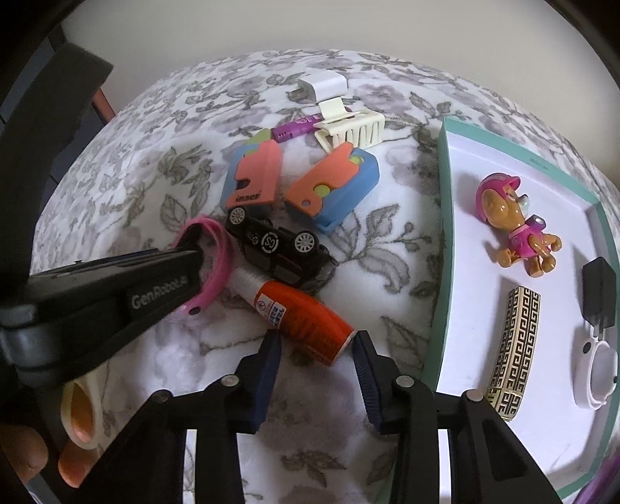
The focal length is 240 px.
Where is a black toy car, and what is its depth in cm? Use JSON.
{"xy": [279, 248], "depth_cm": 11.6}
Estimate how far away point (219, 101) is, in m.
0.25
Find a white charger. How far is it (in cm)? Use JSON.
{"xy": [324, 87], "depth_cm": 19.9}
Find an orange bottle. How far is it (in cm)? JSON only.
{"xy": [306, 318], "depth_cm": 11.1}
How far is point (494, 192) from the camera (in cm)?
11.3
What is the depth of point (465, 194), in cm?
15.0
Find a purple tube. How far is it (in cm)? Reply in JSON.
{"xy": [295, 126], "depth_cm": 18.6}
